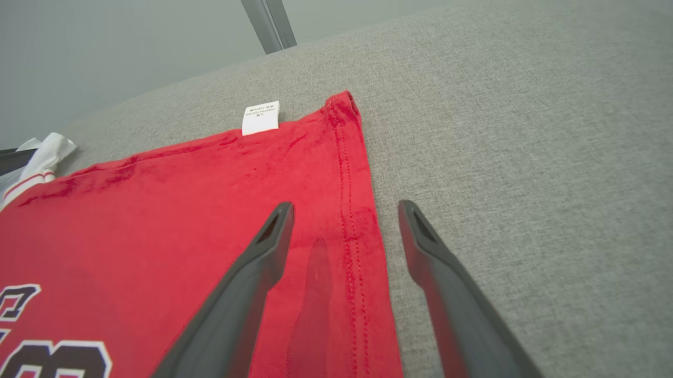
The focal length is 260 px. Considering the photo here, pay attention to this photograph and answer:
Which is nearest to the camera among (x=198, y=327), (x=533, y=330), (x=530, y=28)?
(x=198, y=327)

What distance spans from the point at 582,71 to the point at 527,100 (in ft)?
0.169

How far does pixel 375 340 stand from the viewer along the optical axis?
0.104 meters

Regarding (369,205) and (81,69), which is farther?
(81,69)

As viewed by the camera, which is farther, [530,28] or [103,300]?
[530,28]

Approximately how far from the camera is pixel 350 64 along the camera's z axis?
231 millimetres

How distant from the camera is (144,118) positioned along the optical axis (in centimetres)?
26.2

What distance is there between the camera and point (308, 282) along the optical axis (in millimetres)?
123

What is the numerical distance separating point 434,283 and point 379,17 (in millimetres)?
613

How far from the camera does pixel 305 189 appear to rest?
0.512ft

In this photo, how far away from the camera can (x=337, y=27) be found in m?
0.554

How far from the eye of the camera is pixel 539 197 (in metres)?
0.124

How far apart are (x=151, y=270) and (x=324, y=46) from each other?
10.11 inches

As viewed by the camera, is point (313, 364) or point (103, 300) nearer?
point (313, 364)

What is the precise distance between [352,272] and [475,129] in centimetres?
11.3

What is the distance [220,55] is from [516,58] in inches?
22.83

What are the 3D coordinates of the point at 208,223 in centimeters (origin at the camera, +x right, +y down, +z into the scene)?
(-7.7, 2.2, 15.7)

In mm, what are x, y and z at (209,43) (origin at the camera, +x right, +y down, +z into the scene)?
(-272, -309, 548)

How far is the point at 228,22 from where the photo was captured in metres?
0.522

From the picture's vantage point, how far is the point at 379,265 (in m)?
0.120

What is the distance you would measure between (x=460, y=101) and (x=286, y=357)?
0.179 metres

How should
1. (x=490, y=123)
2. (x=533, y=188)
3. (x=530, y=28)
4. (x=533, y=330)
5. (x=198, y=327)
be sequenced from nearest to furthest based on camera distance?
1. (x=198, y=327)
2. (x=533, y=330)
3. (x=533, y=188)
4. (x=490, y=123)
5. (x=530, y=28)

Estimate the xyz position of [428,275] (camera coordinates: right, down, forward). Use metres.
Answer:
(0.027, 0.026, 0.076)
